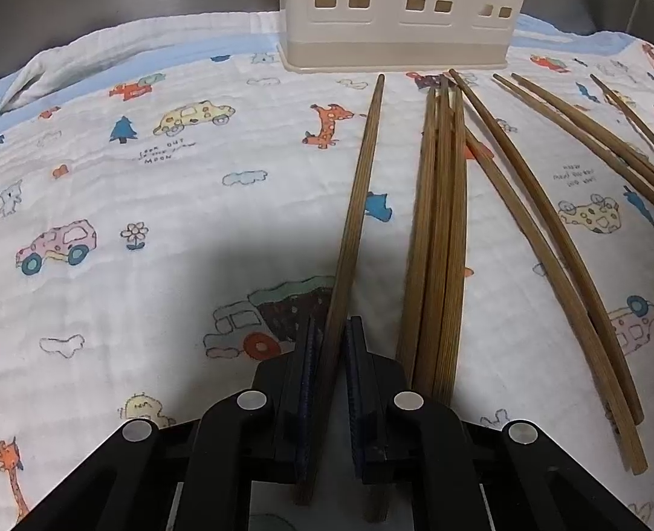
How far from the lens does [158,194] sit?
0.540 ft

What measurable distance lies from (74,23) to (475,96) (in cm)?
33.1

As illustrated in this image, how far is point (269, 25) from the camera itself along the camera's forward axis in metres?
0.269

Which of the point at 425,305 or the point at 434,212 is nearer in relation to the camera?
the point at 425,305

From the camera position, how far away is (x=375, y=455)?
0.071 meters

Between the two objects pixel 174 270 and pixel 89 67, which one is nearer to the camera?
pixel 174 270

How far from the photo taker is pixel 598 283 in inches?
5.67

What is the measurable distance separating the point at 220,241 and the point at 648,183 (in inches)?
11.37

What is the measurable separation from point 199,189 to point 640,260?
0.775ft

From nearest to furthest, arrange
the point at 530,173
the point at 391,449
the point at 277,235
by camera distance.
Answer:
the point at 391,449, the point at 277,235, the point at 530,173

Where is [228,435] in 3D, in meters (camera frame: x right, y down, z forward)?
(-0.020, 0.036, 0.071)

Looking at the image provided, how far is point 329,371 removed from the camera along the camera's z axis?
122 mm

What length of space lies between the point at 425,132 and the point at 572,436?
170mm

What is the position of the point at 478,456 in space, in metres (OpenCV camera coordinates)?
(0.033, 0.043, 0.070)

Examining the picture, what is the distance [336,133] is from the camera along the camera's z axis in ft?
0.635

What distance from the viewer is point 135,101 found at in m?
0.212

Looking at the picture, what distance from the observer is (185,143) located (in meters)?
0.186

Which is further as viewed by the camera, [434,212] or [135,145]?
[135,145]

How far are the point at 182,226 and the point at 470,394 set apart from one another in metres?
0.135

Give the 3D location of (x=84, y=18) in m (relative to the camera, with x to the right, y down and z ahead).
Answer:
(-0.210, -0.205, 0.214)

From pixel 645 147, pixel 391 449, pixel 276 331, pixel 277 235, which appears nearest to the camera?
pixel 391 449

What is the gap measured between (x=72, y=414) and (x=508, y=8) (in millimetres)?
361

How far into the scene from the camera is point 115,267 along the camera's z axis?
14.1cm
